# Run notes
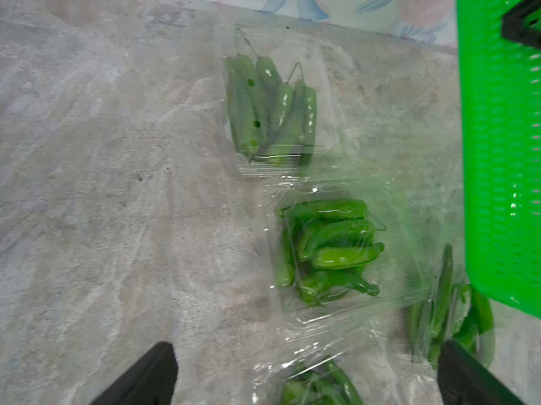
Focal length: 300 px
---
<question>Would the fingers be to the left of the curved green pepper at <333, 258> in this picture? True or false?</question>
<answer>True.</answer>
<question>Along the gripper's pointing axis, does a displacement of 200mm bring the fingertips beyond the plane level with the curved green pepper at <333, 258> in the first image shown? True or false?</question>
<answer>True.</answer>
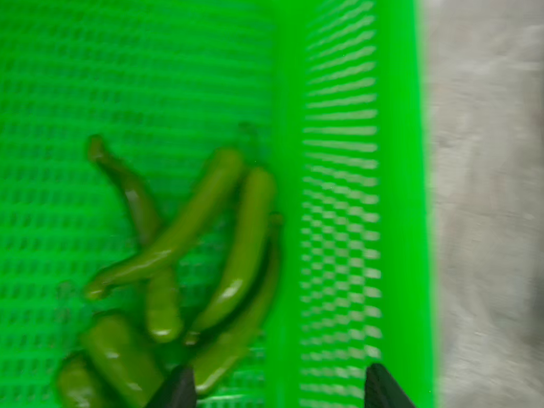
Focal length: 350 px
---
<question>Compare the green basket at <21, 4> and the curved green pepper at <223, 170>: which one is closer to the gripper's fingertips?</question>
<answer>The curved green pepper.</answer>
